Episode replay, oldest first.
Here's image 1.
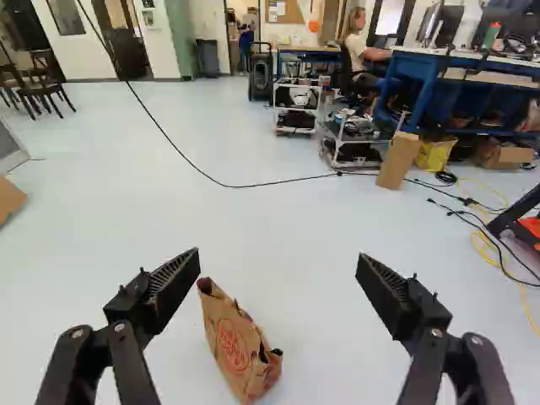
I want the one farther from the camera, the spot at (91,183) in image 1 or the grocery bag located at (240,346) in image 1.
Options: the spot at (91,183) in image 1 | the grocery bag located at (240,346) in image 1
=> the spot at (91,183) in image 1
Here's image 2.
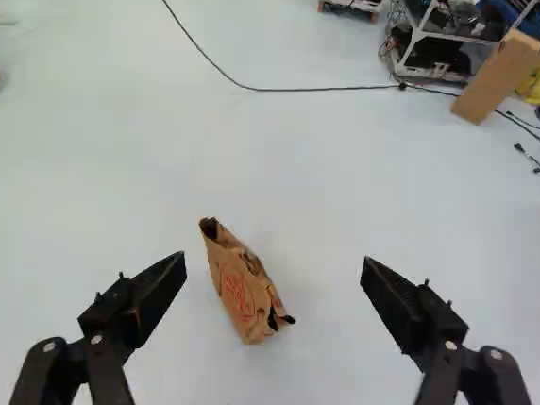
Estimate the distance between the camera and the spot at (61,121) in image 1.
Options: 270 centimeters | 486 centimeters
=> 270 centimeters
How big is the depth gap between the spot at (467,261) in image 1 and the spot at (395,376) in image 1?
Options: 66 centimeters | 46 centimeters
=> 46 centimeters
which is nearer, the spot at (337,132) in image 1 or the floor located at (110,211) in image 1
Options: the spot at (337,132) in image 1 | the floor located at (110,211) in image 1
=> the floor located at (110,211) in image 1
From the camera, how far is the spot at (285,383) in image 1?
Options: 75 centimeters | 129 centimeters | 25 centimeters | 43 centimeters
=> 75 centimeters
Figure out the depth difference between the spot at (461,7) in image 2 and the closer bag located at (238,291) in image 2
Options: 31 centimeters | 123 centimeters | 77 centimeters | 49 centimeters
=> 77 centimeters
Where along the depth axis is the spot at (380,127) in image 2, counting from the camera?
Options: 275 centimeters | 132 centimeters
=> 132 centimeters
